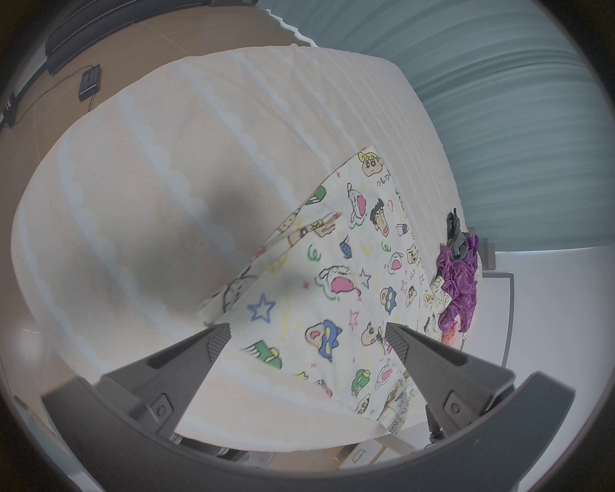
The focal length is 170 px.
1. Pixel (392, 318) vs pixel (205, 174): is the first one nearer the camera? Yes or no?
No.
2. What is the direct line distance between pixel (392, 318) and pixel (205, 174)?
338 millimeters.
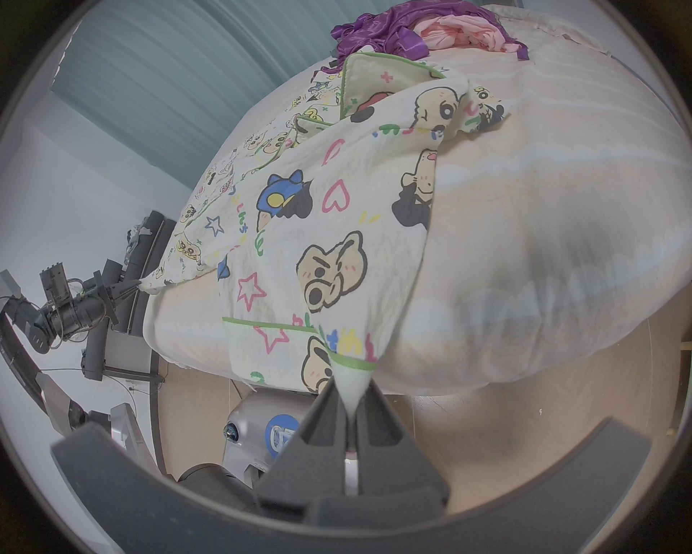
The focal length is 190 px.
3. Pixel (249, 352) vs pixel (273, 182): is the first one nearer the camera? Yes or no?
Yes.
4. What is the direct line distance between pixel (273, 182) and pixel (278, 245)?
56 millimeters.
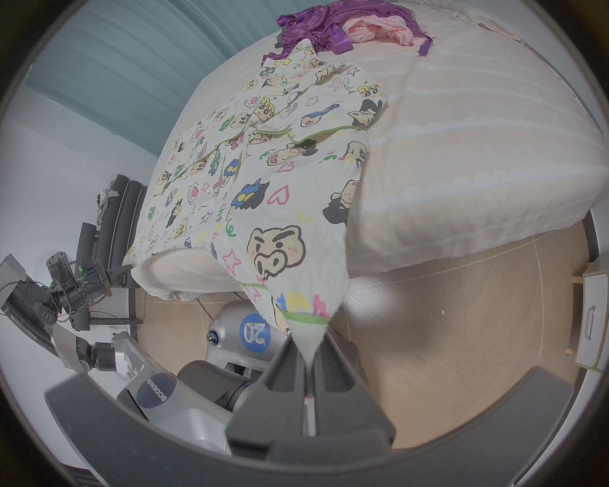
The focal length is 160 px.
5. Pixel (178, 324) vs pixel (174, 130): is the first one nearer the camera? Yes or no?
No.
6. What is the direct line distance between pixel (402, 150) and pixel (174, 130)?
984 millimeters.
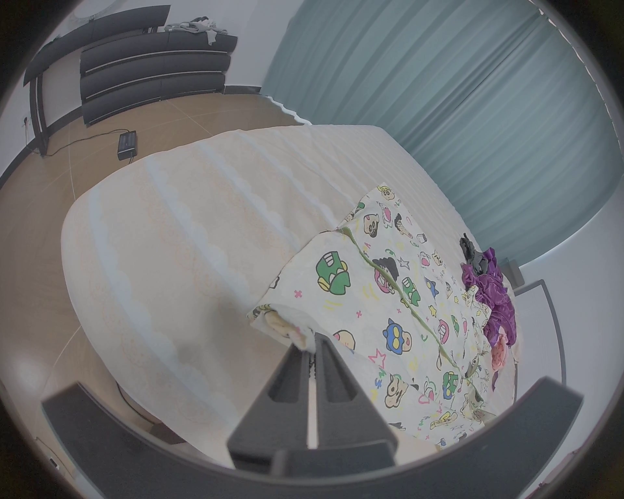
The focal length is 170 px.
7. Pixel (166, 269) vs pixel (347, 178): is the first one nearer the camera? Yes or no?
Yes.
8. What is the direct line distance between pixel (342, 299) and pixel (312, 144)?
321 millimeters.
